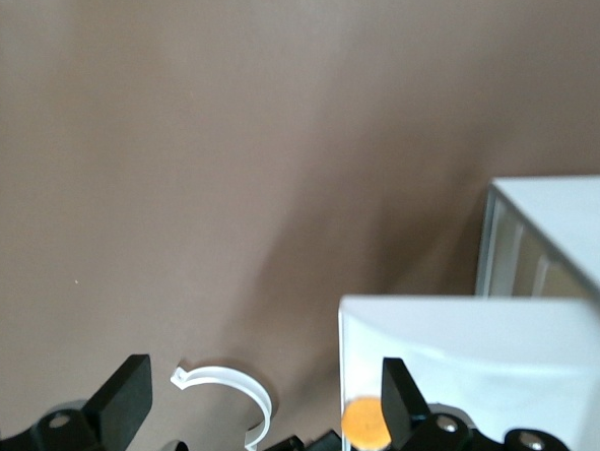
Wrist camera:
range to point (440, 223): 45.5 cm
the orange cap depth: 28.0 cm
